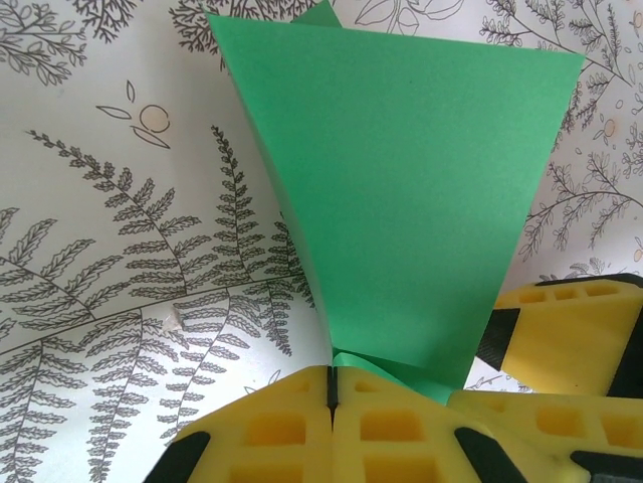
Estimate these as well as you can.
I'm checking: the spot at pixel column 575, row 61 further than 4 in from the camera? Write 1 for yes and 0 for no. 0
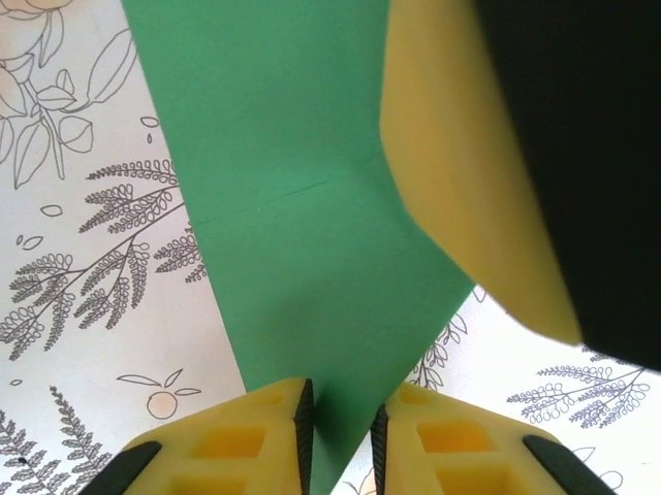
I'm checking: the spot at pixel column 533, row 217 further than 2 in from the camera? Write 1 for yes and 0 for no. 0
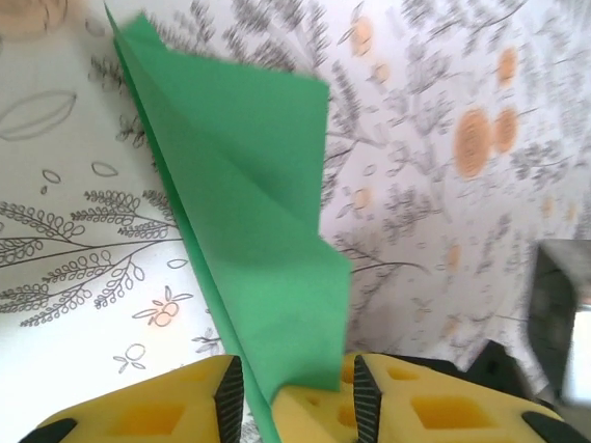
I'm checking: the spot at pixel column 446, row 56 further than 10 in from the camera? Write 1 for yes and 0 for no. 0
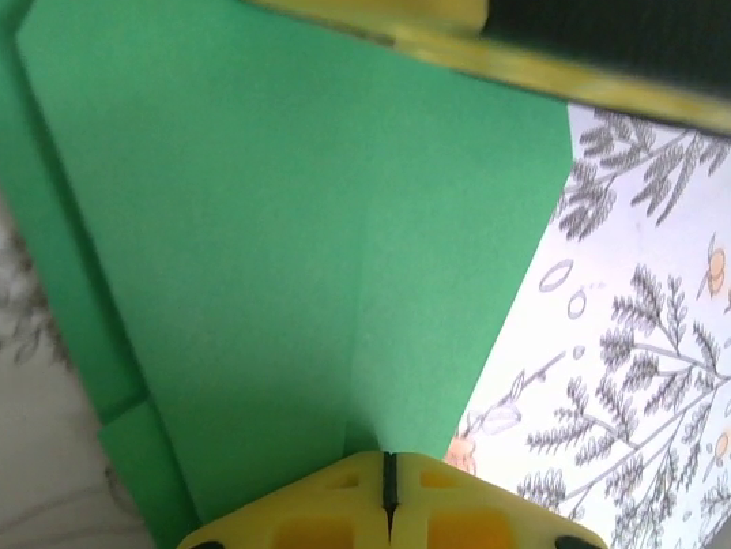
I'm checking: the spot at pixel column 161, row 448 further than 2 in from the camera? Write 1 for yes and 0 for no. 1
